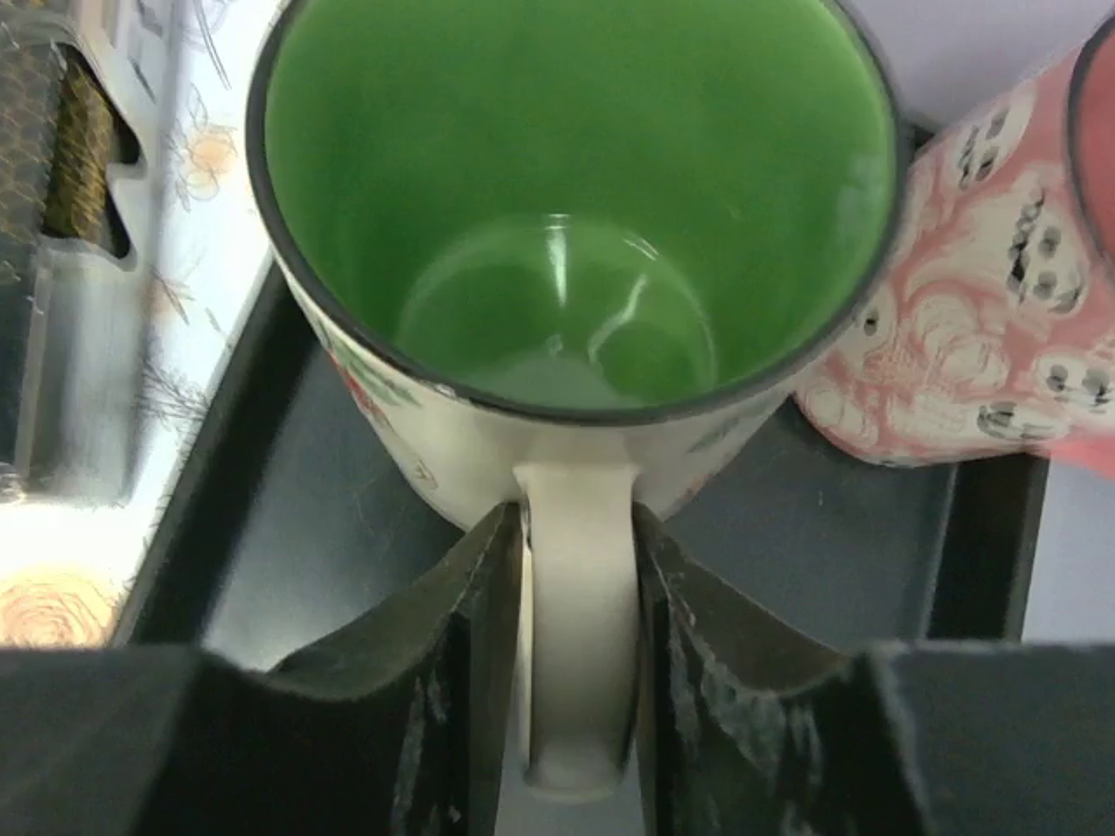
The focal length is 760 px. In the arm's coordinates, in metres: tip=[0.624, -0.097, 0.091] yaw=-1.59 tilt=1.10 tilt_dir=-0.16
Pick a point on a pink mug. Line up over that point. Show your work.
Pink mug: pixel (1081, 314)
Going straight down, the gripper lands at: (569, 519)
Offset right in the image ≈ 0.090 m
Offset up in the image ≈ 0.037 m
Image right, in the arm's axes = (cos(yaw), sin(yaw)) = (cos(-1.59), sin(-1.59)) = (-0.019, -1.000)
Image up, in the arm's axes = (-sin(yaw), cos(yaw)) = (1.000, -0.019)
Move = offset right × image right + offset up × image up = 0.090 × (-0.019, -1.000) + 0.037 × (1.000, -0.019) = (0.035, -0.091) m
New position = tip + move = (0.624, -0.097) + (0.035, -0.091) = (0.659, -0.188) m
Distance to move = √(0.035² + (-0.091)²) = 0.097 m
Lined up before moving (within 0.02 m)? 0.097 ≥ 0.02, so no
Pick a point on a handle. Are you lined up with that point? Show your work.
Handle: pixel (579, 584)
Going straight down, the gripper lands at: (569, 519)
Offset right in the image ≈ -0.009 m
Offset up in the image ≈ -0.013 m
Image right, in the arm's axes = (cos(yaw), sin(yaw)) = (cos(-1.59), sin(-1.59)) = (-0.019, -1.000)
Image up, in the arm's axes = (-sin(yaw), cos(yaw)) = (1.000, -0.019)
Move = offset right × image right + offset up × image up = -0.009 × (-0.019, -1.000) + (-0.013) × (1.000, -0.019) = (-0.013, 0.009) m
New position = tip + move = (0.624, -0.097) + (-0.013, 0.009) = (0.611, -0.088) m
Distance to move = √((-0.013)² + 0.009²) = 0.016 m
Lined up (within 0.02 m)? 0.016 < 0.02, so yes
